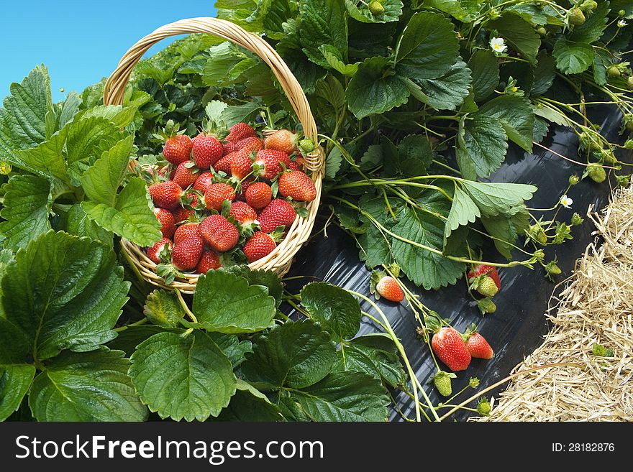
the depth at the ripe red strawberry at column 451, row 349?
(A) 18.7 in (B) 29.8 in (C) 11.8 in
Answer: (B) 29.8 in
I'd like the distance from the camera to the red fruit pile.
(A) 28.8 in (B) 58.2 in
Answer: (A) 28.8 in
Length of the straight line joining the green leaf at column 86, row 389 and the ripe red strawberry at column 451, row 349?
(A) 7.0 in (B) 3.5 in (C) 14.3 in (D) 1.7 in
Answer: (C) 14.3 in
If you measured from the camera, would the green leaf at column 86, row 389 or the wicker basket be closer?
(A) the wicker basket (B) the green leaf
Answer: (B) the green leaf
